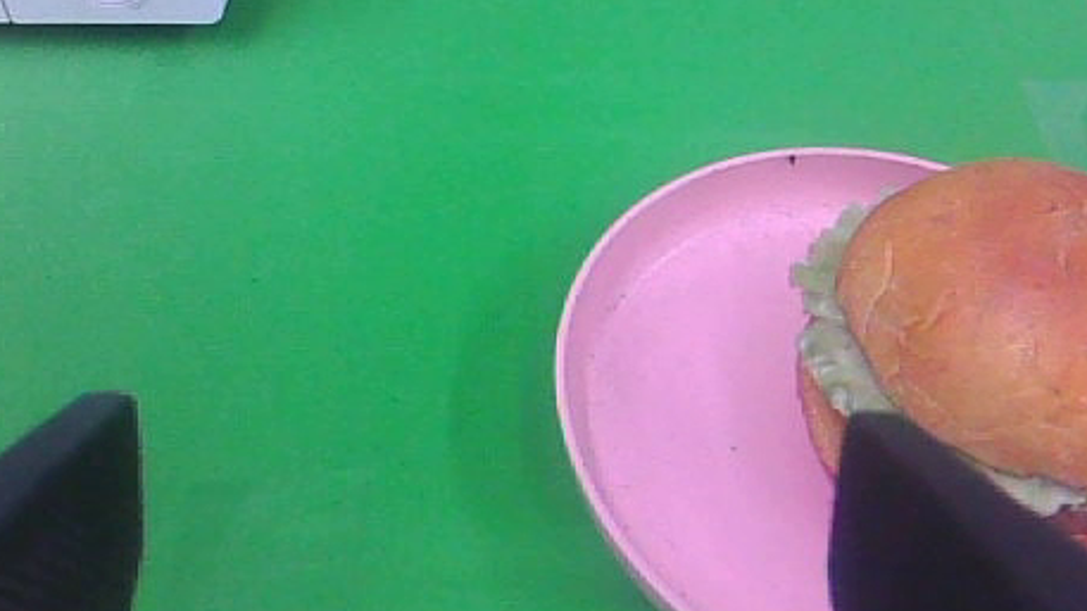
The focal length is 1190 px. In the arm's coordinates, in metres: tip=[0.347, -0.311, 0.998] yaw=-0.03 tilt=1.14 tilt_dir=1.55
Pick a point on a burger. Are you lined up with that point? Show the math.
Burger: at (1023, 334)
Spot straight below the gripper: below the image
Offset right in the image ≈ 0.141 m
Offset up in the image ≈ 0.130 m
Image right, in the arm's axes = (cos(yaw), sin(yaw)) = (cos(-0.03), sin(-0.03)) = (1.000, -0.030)
Image up, in the arm's axes = (-sin(yaw), cos(yaw)) = (0.030, 1.000)
Move = offset right × image right + offset up × image up = 0.141 × (1.000, -0.030) + 0.130 × (0.030, 1.000) = (0.145, 0.126) m
New position = tip + move = (0.347, -0.311) + (0.145, 0.126) = (0.492, -0.185) m
Distance to move = √(0.145² + 0.126²) = 0.192 m
Lined up (within 0.02 m)? 0.192 ≥ 0.02, so no
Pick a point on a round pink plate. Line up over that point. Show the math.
Round pink plate: at (690, 436)
Spot straight below the gripper: below the image
Offset right in the image ≈ 0.066 m
Offset up in the image ≈ 0.155 m
Image right, in the arm's axes = (cos(yaw), sin(yaw)) = (cos(-0.03), sin(-0.03)) = (1.000, -0.030)
Image up, in the arm's axes = (-sin(yaw), cos(yaw)) = (0.030, 1.000)
Move = offset right × image right + offset up × image up = 0.066 × (1.000, -0.030) + 0.155 × (0.030, 1.000) = (0.071, 0.153) m
New position = tip + move = (0.347, -0.311) + (0.071, 0.153) = (0.418, -0.158) m
Distance to move = √(0.071² + 0.153²) = 0.169 m
Lined up to begin with (within 0.02 m)? 0.169 ≥ 0.02, so no
